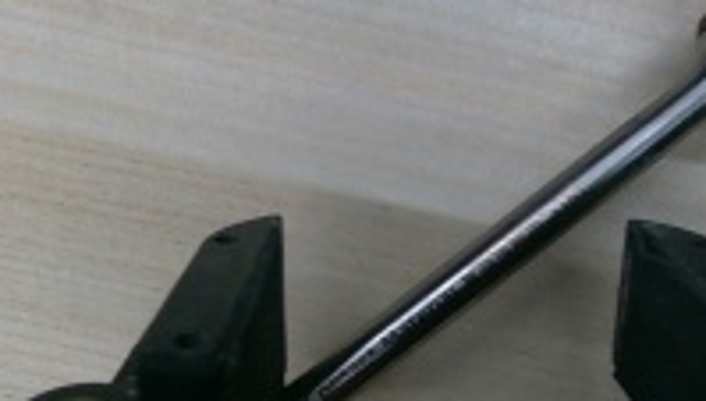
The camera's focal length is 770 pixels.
Operator: By how much does the camera's distance to pixel (5, 285) exceed its distance to pixel (274, 363)?
Robot: Around 3.7 centimeters deeper.
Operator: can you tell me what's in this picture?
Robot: a shiny dark metal rod lies diagonally across a pale wood-grain surface, with two black gripper fingers at the bottom and right edges.
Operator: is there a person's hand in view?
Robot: no, there's no hand in view.
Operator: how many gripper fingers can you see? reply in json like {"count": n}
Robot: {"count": 2}
